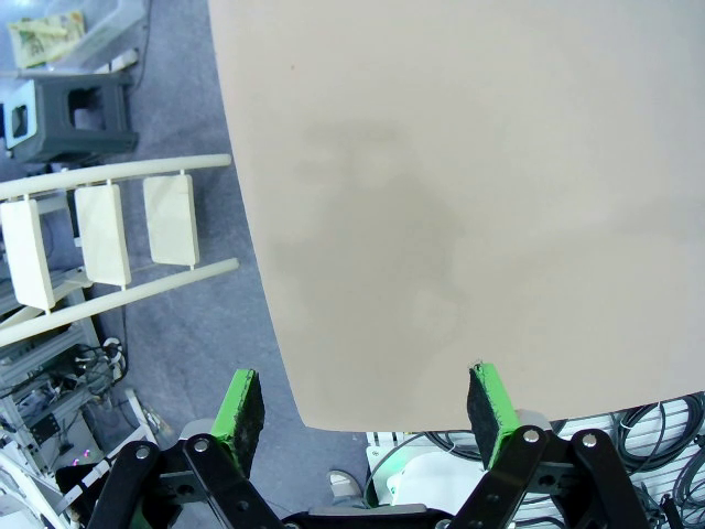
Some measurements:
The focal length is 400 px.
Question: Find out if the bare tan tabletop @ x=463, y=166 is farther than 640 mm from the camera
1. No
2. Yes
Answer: 1

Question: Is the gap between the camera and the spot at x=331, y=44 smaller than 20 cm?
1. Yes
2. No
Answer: 2

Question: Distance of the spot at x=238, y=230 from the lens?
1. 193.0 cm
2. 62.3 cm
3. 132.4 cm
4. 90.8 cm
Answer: 3

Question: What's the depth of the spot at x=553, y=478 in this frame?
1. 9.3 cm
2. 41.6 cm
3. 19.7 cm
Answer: 1

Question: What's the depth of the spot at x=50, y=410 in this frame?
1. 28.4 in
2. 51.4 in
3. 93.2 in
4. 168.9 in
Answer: 2

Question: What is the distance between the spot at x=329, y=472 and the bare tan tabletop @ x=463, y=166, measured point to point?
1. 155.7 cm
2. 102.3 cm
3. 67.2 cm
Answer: 1

